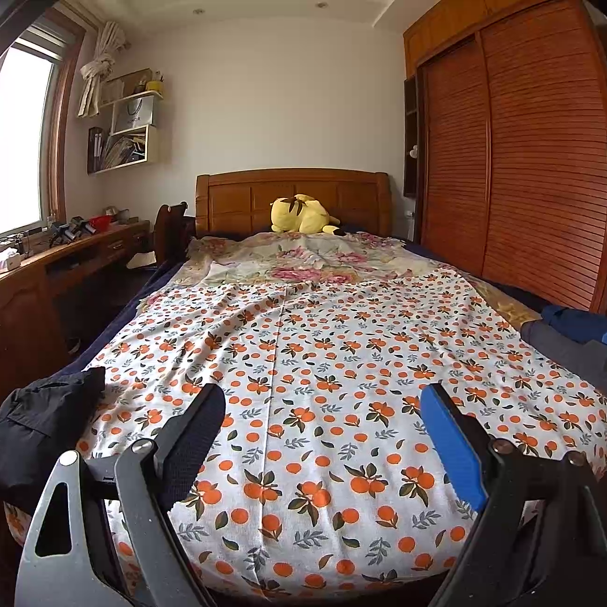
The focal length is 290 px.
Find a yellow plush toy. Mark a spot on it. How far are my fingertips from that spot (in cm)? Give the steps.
Where the fingertips would meet: at (321, 388), depth ≈ 13.1 cm
Yellow plush toy: at (301, 215), depth ≈ 171.9 cm
Forward = object depth - fingertip depth = 171.9 - 13.1 = 158.8 cm
Right of the fingertips ≈ -12.8 cm
Down from the fingertips ≈ -64.4 cm
Distance = √(forward² + right² + down²) = √(158.8² + (-12.8)² + (-64.4)²) = 171.8 cm
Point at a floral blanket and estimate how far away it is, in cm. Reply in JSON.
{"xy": [311, 257], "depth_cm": 140.2}
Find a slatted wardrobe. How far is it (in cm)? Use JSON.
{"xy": [516, 178], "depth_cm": 88.2}
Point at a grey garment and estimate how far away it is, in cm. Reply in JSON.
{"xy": [563, 346], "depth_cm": 48.4}
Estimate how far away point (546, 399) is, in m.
0.412
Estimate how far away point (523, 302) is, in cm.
79.0
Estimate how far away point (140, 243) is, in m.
1.651
